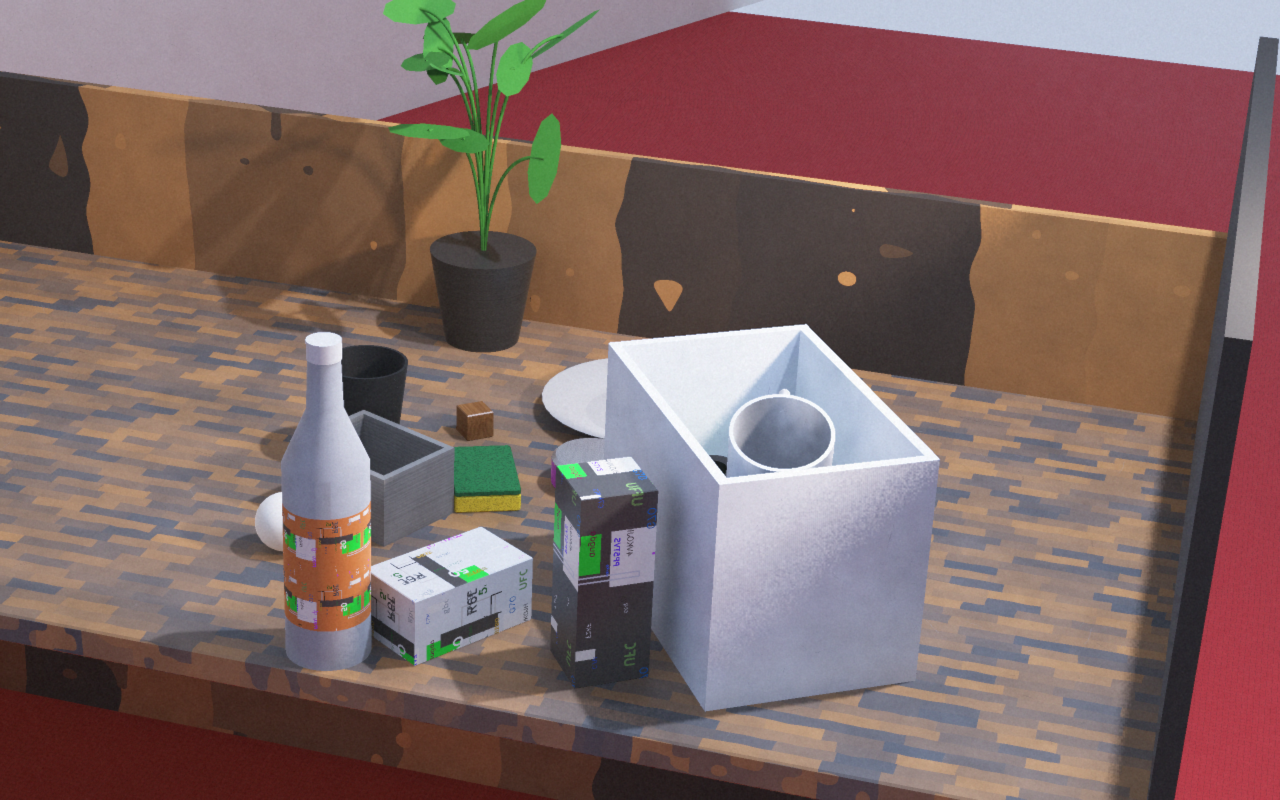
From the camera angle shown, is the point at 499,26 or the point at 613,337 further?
the point at 613,337

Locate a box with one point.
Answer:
(450, 595)

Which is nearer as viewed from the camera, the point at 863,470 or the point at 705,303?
the point at 863,470

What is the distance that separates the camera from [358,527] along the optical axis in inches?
76.93

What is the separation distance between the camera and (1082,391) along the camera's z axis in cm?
257.8

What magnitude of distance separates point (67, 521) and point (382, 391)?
1.105ft

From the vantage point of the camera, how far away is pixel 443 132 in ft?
8.14

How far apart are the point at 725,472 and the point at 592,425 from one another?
0.38 m

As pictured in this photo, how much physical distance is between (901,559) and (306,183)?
107.7 centimetres

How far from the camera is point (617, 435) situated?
2.13 metres

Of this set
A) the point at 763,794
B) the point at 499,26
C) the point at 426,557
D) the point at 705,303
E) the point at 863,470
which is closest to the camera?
the point at 863,470

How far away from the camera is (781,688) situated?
198.1cm

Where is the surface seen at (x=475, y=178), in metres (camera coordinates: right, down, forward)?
(-0.187, -0.251, 2.580)

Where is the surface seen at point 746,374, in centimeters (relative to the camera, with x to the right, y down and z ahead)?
(10.2, -2.4, 218.0)

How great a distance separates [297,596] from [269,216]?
35.69 inches

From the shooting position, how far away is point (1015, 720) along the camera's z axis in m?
1.97

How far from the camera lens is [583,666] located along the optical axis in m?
1.98

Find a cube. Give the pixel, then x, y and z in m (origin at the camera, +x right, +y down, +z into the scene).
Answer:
(474, 420), at (-0.176, 0.022, 2.419)

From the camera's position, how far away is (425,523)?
224.6 cm
